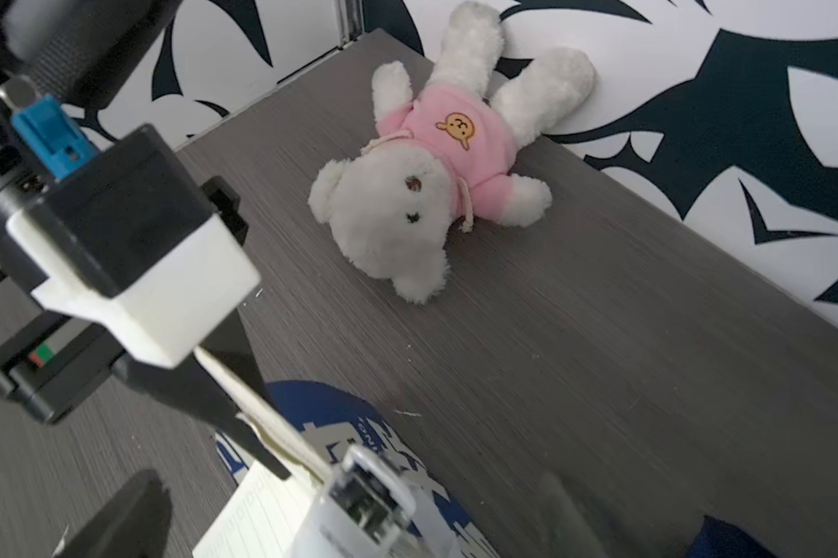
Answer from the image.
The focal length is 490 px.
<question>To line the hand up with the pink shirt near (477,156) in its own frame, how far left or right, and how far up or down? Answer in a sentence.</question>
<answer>Shift 10.3 cm right and 7.8 cm down.</answer>
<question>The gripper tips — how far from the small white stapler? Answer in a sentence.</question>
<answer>The gap is 4.8 cm.</answer>
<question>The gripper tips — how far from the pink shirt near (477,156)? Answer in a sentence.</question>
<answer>The gap is 41.2 cm.</answer>
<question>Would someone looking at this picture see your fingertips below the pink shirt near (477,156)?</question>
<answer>Yes.</answer>
